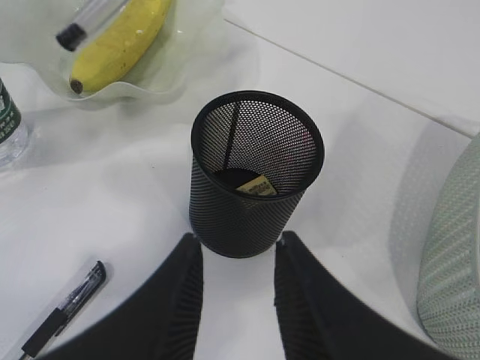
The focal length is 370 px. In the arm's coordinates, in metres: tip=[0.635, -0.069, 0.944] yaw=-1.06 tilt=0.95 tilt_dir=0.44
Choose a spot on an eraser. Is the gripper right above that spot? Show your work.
Eraser: at (255, 185)
Spot straight below the gripper: (210, 315)
Error right in the picture ≈ 0.034 m
Error up in the picture ≈ 0.100 m
Picture right, in the arm's axes = (cos(yaw), sin(yaw)) = (cos(-1.06), sin(-1.06)) = (0.489, -0.872)
Picture up, in the arm's axes = (-sin(yaw), cos(yaw)) = (0.872, 0.489)
Move = error right * picture right + error up * picture up = 0.034 * (0.489, -0.872) + 0.100 * (0.872, 0.489) = (0.104, 0.019) m
New position = tip + move = (0.635, -0.069) + (0.104, 0.019) = (0.739, -0.050) m
Length of the move = sqrt(0.104^2 + 0.019^2) = 0.106 m
Lined up (within 0.02 m)? 0.106 >= 0.02, so no
